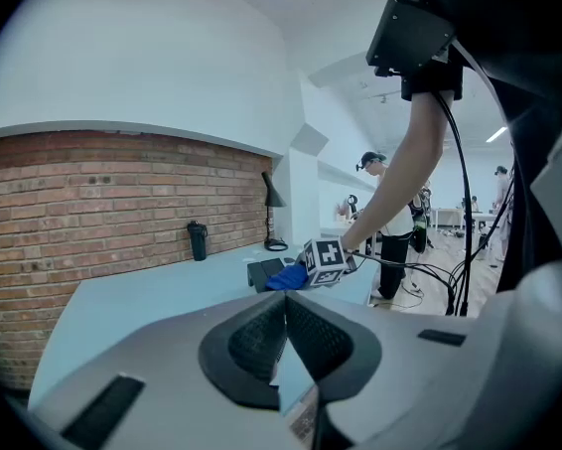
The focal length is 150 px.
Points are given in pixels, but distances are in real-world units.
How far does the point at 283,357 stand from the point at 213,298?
298 mm

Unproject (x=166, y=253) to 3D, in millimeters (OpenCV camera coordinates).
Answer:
(-591, 153, 664)

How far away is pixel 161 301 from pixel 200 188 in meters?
0.612

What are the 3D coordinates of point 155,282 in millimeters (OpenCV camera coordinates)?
(-509, 238, 489)

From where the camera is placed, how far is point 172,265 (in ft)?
2.174

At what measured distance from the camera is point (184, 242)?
735 millimetres

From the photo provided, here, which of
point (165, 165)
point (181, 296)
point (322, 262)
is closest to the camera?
point (322, 262)

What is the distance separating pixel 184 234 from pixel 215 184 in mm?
349

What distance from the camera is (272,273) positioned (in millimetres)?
470

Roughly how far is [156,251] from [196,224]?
0.824 ft

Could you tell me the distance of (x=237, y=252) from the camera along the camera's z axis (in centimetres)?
90.4

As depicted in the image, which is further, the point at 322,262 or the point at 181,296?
the point at 181,296

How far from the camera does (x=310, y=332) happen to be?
0.079 m

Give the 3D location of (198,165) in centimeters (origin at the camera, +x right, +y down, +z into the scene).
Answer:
(-47.2, -33.5, 75.4)

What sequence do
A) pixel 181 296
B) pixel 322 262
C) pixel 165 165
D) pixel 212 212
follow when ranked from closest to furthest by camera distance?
pixel 322 262
pixel 181 296
pixel 165 165
pixel 212 212

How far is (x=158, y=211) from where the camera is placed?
629 mm

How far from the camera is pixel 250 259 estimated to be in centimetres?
79.5

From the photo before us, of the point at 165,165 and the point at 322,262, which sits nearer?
the point at 322,262

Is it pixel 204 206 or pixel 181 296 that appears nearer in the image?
pixel 181 296

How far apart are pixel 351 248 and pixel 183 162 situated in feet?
2.874

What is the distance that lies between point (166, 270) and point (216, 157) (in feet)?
2.260

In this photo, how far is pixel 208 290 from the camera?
487 mm

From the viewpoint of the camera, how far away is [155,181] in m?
0.601
